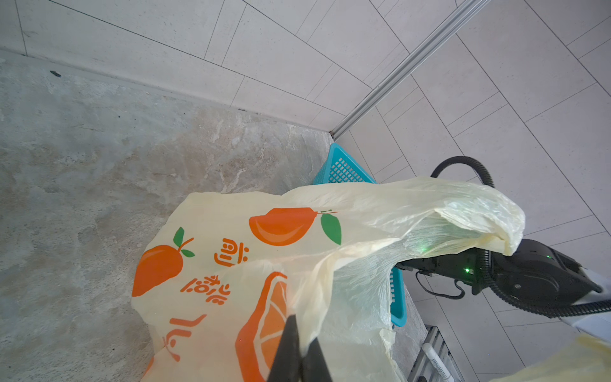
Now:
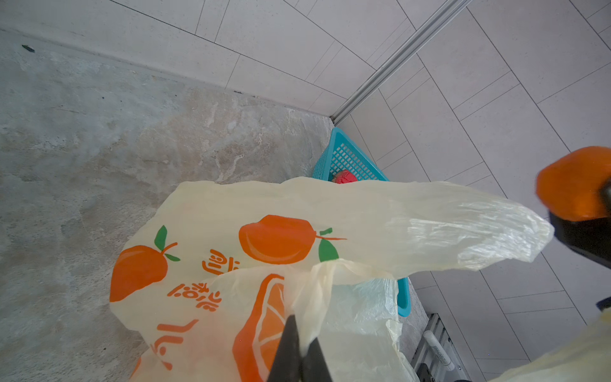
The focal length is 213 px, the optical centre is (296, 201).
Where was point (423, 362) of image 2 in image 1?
[422, 375]
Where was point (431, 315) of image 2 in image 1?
[430, 328]
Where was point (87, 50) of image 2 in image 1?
[106, 73]
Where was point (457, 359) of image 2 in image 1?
[457, 374]
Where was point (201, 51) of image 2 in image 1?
[209, 73]
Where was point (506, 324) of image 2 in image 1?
[505, 338]
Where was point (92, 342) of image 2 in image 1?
[102, 342]
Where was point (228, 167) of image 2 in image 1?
[232, 180]
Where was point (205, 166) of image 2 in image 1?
[210, 179]
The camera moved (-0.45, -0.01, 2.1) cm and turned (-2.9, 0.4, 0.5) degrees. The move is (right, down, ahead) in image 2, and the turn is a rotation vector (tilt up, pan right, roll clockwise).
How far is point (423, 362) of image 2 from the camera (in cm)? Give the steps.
In image 1: (422, 375)
Lens distortion: small, but non-square pixels can throw off triangulation
Depth: about 53.6 cm
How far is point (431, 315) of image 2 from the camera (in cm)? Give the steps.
In image 1: (430, 328)
Lens distortion: small, but non-square pixels can throw off triangulation
Depth: about 68.8 cm
